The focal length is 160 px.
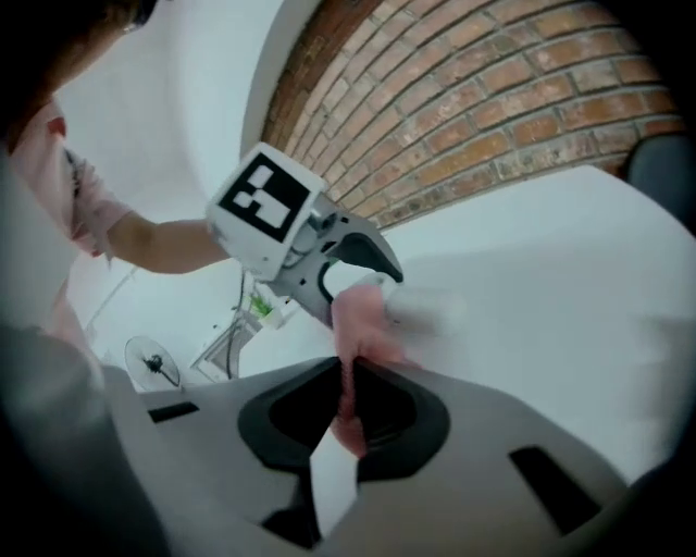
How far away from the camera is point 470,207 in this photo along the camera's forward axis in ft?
0.96

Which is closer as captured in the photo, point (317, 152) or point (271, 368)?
point (271, 368)

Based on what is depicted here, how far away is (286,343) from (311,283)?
205 mm

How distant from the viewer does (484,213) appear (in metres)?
0.23

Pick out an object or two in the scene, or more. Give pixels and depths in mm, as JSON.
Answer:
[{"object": "pink cloth", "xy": [350, 364], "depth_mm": 102}]

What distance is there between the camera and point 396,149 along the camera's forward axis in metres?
0.36

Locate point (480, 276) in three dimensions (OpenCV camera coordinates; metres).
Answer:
(0.137, 0.003, 0.142)

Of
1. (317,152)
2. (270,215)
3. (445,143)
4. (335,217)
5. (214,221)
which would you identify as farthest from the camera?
(317,152)

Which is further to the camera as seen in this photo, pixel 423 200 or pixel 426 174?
pixel 423 200

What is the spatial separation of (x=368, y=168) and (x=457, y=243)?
37.5 cm

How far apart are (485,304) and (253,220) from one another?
18.9cm

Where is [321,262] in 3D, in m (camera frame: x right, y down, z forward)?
(-0.025, -0.011, 0.154)

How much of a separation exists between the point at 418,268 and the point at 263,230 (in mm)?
215

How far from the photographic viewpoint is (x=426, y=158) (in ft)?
1.08

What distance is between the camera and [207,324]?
5.680ft

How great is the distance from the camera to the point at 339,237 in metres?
0.17

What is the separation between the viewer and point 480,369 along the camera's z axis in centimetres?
7.9

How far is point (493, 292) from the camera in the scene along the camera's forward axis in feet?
0.39
